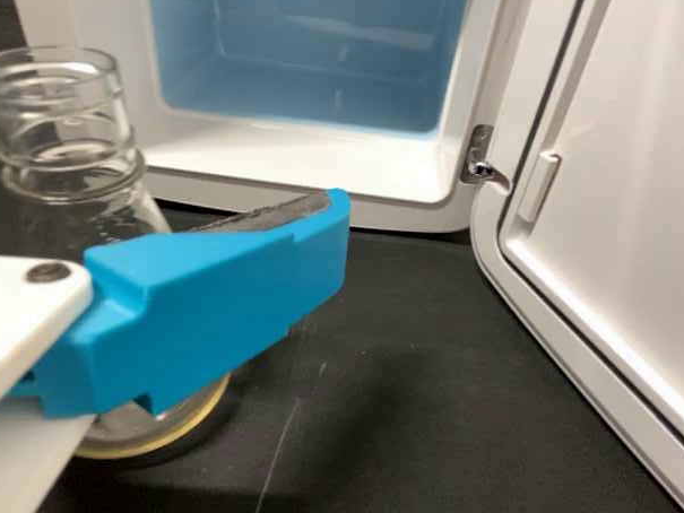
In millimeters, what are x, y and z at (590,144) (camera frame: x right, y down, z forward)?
(101, -46, 203)

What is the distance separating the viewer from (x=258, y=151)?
320 millimetres

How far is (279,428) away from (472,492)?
7.7 cm

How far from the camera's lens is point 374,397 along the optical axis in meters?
0.213

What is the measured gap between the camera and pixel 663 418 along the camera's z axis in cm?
18.5

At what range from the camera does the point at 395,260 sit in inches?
11.28

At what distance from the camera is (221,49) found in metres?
0.438

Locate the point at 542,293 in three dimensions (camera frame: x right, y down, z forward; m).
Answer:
(0.095, 0.017, 0.234)

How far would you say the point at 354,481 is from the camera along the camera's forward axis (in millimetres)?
184

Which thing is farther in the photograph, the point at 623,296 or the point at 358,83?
the point at 358,83

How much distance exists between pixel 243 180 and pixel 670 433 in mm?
239

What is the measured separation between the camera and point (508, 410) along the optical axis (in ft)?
0.699

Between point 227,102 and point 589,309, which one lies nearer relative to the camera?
point 589,309

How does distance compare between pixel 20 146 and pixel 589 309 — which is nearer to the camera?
pixel 20 146

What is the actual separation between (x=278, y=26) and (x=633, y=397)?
0.389 m

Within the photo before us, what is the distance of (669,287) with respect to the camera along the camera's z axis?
17.8cm

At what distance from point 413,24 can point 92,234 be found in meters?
0.368

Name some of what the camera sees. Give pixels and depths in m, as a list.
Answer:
- flask [65, 136]: 0.127 m
- open door [617, 215]: 0.194 m
